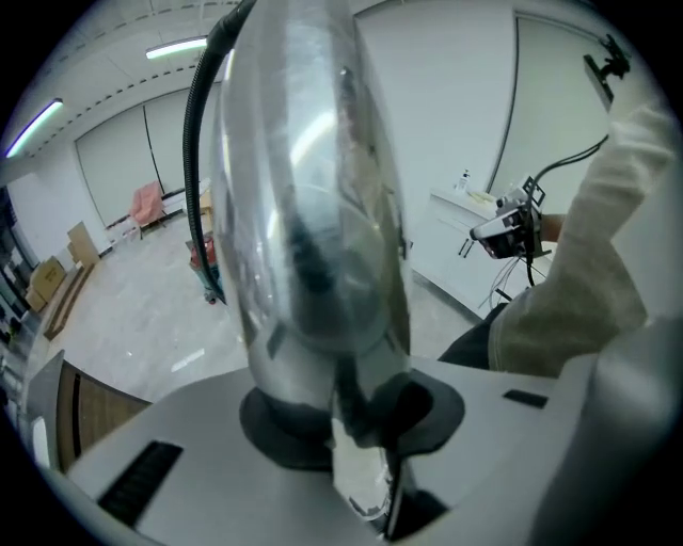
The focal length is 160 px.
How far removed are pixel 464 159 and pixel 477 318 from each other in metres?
1.245

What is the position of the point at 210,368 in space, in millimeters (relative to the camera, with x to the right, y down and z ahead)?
(-806, 584, 721)

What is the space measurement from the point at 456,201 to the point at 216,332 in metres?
1.736

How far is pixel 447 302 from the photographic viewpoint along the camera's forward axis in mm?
1192

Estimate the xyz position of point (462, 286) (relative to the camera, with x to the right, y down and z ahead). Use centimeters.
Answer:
(80.2, 9.8, 95.4)

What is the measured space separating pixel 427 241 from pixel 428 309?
51.5 centimetres

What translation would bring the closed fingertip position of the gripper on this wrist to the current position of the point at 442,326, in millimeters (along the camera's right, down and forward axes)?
(696, 343, 918)

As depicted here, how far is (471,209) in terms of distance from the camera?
2.400 ft

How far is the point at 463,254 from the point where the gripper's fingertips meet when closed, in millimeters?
1076

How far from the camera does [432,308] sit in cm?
114.4

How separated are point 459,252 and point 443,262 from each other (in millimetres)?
141

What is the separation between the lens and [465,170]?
3.027 ft

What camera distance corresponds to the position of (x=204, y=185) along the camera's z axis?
2342mm

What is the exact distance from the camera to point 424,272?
1.164 metres

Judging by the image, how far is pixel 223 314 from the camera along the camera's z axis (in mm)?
1006

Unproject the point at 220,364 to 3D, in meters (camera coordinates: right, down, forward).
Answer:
(-0.747, 0.557, 0.752)

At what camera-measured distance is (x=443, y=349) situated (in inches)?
35.57

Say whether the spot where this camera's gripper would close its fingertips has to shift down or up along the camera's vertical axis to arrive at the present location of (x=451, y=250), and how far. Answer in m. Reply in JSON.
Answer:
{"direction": "up", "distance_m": 0.195}

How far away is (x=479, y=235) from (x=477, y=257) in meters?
0.768

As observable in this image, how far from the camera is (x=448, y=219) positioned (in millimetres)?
863

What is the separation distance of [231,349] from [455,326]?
60.67 inches
